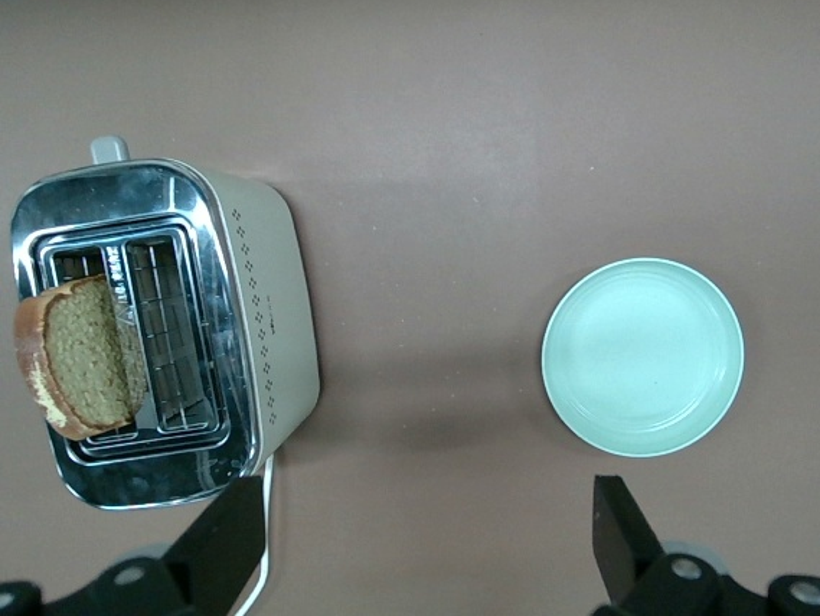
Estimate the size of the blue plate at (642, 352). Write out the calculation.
Actual span ≈ 19.9 cm
Edge pixels: (542, 357), (742, 357)
Apparent span = 742 - 542 = 200 px
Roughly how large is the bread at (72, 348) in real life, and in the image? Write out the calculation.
Actual span ≈ 10.1 cm
Edge pixels: (50, 289), (103, 432)
Apparent span = sqrt((103 - 50)^2 + (432 - 289)^2) = 153 px
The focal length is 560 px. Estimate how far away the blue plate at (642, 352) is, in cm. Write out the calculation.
Distance from the camera = focal length * actual span / apparent span = 560 * 19.9 / 200 = 55.7 cm
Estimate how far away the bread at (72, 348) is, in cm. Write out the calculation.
Distance from the camera = focal length * actual span / apparent span = 560 * 10.1 / 153 = 37.0 cm
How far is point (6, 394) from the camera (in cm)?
58.3
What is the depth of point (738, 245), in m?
0.560
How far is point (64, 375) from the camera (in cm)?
35.0
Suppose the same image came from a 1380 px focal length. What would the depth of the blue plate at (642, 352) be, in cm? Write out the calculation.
Distance from the camera = focal length * actual span / apparent span = 1380 * 19.9 / 200 = 137.3 cm
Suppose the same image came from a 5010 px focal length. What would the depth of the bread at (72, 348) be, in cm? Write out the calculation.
Distance from the camera = focal length * actual span / apparent span = 5010 * 10.1 / 153 = 330.7 cm
